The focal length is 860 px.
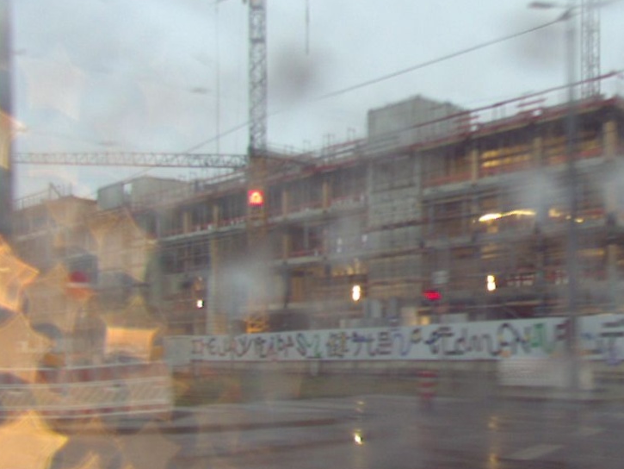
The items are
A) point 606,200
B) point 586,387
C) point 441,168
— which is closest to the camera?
point 586,387

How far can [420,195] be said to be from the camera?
207ft

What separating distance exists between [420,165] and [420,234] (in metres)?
4.93

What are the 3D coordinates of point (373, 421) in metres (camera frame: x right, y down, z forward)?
(1.19, 3.56, 16.72)

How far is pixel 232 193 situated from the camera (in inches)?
3197

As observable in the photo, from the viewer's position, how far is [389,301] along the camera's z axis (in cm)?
6447

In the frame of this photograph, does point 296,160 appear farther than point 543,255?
Yes

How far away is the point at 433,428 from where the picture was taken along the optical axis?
15166 mm

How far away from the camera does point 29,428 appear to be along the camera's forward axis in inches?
679

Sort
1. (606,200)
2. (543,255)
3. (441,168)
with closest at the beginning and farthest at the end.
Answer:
1. (606,200)
2. (543,255)
3. (441,168)

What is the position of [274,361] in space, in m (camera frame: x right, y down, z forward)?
(-2.17, 7.45, 52.41)

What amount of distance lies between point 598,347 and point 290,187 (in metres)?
41.2

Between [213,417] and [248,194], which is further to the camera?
[248,194]

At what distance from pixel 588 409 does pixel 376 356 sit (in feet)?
116

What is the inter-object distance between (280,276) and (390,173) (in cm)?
1540

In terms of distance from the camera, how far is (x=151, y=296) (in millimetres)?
19934

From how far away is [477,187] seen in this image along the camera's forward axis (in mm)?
58577

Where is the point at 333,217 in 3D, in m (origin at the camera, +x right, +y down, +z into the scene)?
(1.89, -1.27, 70.55)

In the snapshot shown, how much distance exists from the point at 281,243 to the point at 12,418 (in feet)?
211

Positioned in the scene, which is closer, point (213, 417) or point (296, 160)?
point (213, 417)

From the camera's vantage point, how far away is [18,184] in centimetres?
1800

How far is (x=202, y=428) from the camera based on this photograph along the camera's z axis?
655 inches

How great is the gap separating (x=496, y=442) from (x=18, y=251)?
10.4 metres
